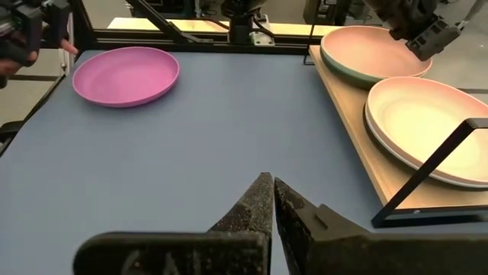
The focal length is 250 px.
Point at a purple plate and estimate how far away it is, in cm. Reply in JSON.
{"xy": [126, 76], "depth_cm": 49.6}
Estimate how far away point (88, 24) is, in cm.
54.0
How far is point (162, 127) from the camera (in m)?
0.411
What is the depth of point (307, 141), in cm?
41.0
